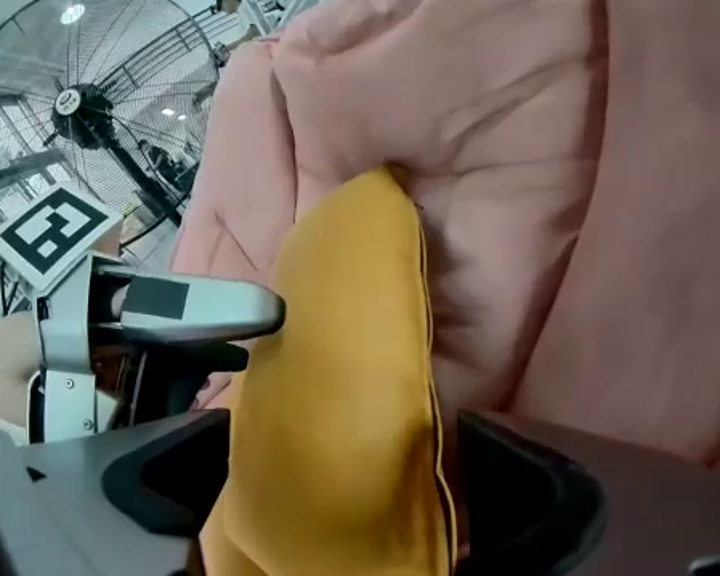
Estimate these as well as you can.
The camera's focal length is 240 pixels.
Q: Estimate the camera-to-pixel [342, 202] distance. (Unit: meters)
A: The camera is 0.148m from pixel [342, 202].
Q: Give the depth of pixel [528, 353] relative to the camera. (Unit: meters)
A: Estimated at 0.134m.
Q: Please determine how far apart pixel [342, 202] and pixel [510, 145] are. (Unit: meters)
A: Best guess: 0.120m.
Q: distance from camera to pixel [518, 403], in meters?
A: Around 0.131m.
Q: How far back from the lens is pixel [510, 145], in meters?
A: Approximately 0.137m.
